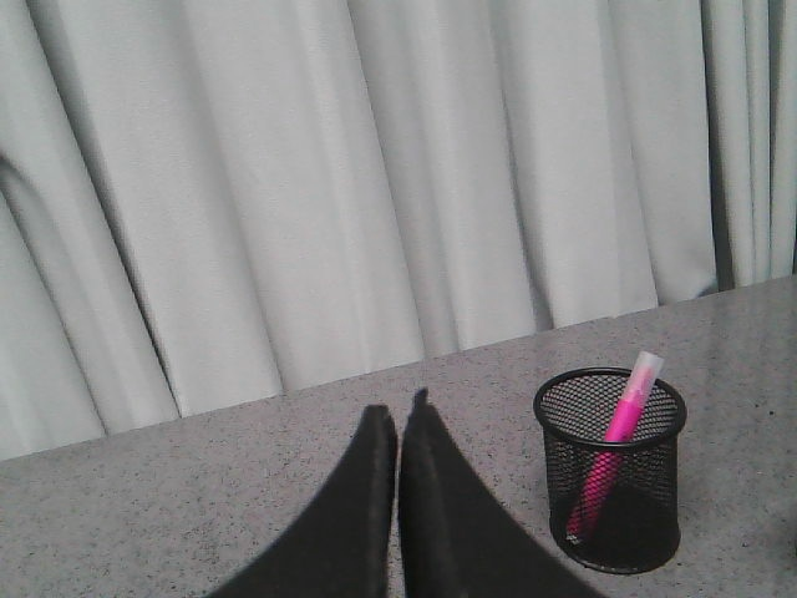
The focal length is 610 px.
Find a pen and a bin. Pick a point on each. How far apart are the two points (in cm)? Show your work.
Pen: pixel (619, 425), depth ≈ 39.0 cm
Bin: pixel (648, 525), depth ≈ 37.4 cm
Offset in the image plane ≈ 5.7 cm
Depth offset = 39.0 − 37.4 = 1.6 cm
Distance = √(offset in the image plane² + depth offset²) = √(5.7² + 1.6²) = 5.9 cm
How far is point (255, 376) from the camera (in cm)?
64.4
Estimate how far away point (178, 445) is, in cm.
58.8
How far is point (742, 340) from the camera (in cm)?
62.4
